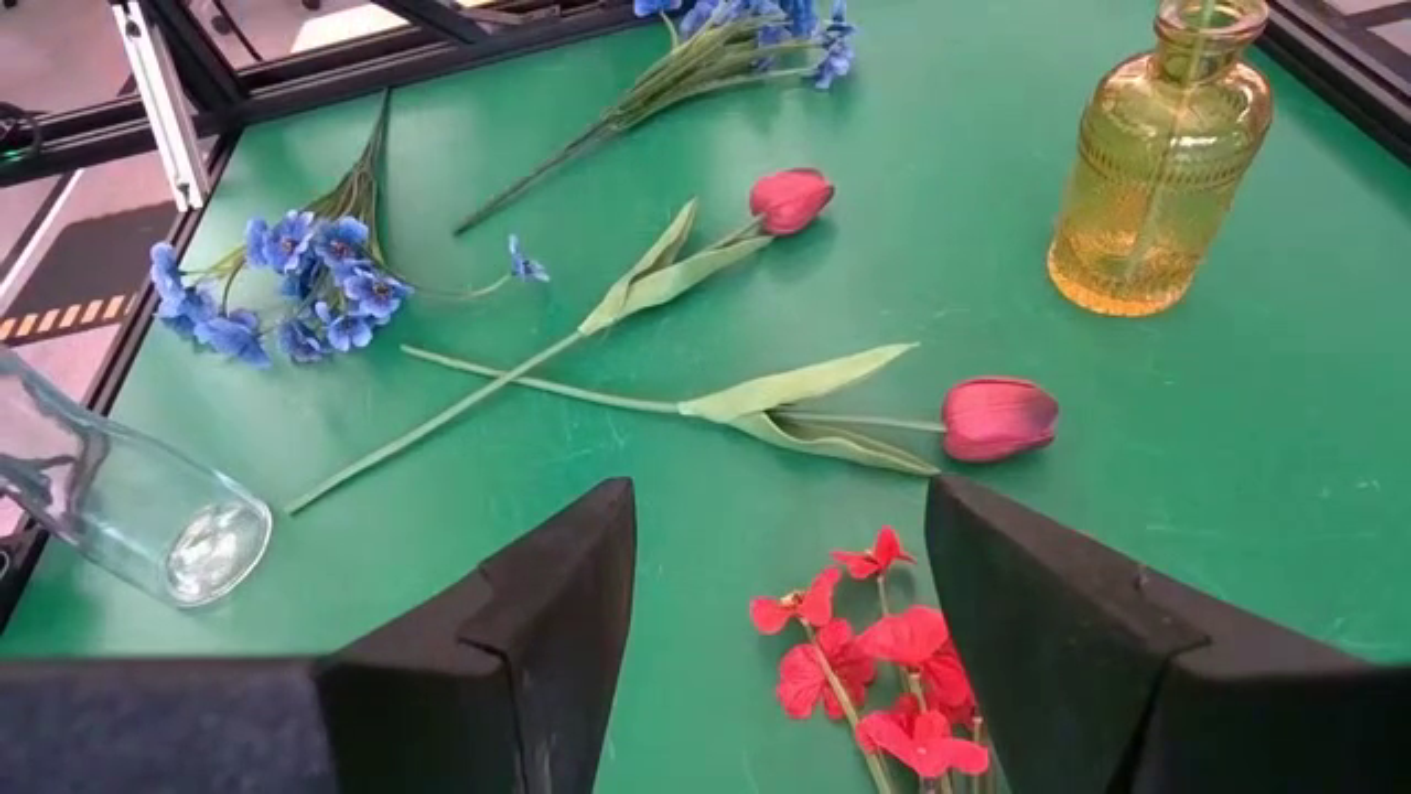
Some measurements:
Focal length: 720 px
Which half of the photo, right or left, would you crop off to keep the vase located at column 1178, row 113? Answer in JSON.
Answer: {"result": "left"}
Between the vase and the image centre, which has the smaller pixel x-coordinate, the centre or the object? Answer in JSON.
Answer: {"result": "the centre"}
